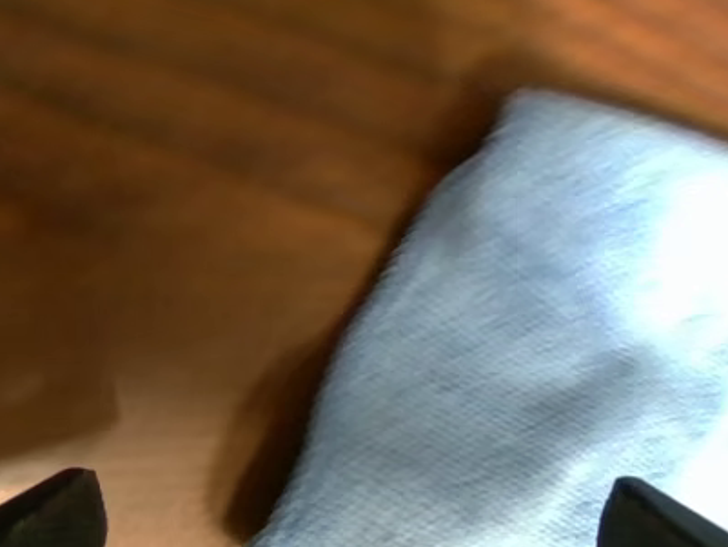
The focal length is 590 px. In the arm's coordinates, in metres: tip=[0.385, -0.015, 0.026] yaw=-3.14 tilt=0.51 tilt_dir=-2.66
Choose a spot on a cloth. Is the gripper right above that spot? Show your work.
Cloth: at (639, 318)
Spot straight below the gripper: (265, 412)
Error right in the picture ≈ 0.101 m
Error up in the picture ≈ 0.013 m
Picture right, in the arm's axes = (cos(yaw), sin(yaw)) = (cos(-3.14), sin(-3.14)) = (-1.000, -0.002)
Picture up, in the arm's axes = (-sin(yaw), cos(yaw)) = (0.002, -1.000)
Move = error right · picture right + error up · picture up = 0.101 · (-1.000, -0.002) + 0.013 · (0.002, -1.000) = (-0.101, -0.013) m
New position = tip + move = (0.385, -0.015) + (-0.101, -0.013) = (0.284, -0.028) m
Distance to move = √((-0.101)² + (-0.013)²) = 0.102 m
Lined up (within 0.02 m)? 0.102 ≥ 0.02, so no
